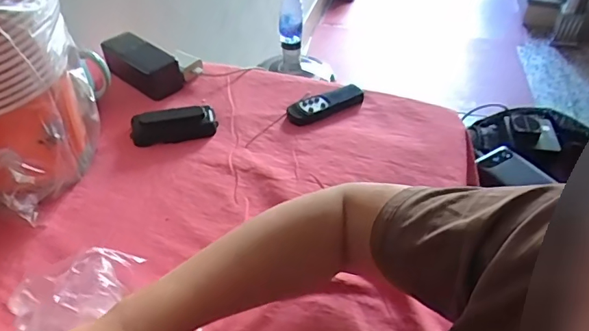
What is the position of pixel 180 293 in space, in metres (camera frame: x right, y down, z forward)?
(-0.082, 0.092, 0.341)

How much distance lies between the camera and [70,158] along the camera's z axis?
52.6 centimetres

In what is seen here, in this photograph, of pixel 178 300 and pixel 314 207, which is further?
pixel 314 207

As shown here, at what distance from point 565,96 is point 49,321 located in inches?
95.26

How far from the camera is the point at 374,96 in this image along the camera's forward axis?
27.33 inches

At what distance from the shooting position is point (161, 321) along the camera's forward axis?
331 mm

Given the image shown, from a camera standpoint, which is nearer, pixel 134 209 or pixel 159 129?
pixel 134 209

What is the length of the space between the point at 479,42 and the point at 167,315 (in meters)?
2.639

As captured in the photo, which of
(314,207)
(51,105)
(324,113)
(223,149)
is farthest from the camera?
(324,113)

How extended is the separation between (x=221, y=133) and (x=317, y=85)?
167 mm

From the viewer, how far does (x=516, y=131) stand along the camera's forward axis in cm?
75.1

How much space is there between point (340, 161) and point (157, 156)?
22.6 cm

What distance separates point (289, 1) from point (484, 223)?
3.609 feet

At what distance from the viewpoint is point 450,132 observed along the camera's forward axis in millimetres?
633

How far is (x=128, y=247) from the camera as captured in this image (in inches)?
19.34

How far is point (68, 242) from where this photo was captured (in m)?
0.494

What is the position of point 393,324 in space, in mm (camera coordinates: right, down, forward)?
(90, 144, 430)

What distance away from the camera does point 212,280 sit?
0.355m

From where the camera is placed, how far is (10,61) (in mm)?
420

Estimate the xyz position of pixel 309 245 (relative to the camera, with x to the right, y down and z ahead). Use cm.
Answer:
(1.3, 6.6, 38.8)

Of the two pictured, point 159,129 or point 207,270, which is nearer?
point 207,270

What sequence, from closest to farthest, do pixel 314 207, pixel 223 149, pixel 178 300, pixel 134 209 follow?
1. pixel 178 300
2. pixel 314 207
3. pixel 134 209
4. pixel 223 149

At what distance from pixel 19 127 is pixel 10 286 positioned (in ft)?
0.515
